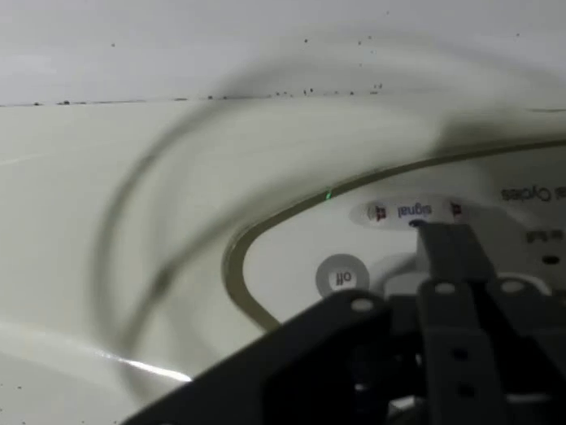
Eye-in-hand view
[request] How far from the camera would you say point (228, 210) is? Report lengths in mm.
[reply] In this image, the depth of point (228, 210) is roughly 219 mm.
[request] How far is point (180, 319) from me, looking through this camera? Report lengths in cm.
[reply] Point (180, 319) sits 20.1 cm from the camera.
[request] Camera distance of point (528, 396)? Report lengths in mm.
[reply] Measured from the camera, point (528, 396) is 97 mm away.
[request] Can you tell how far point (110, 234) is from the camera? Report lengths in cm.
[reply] The range from the camera to point (110, 234) is 21.5 cm.
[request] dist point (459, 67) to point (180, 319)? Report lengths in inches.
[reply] The 3D distance between point (459, 67) and point (180, 319) comes to 5.6 in.
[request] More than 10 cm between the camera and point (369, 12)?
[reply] Yes.
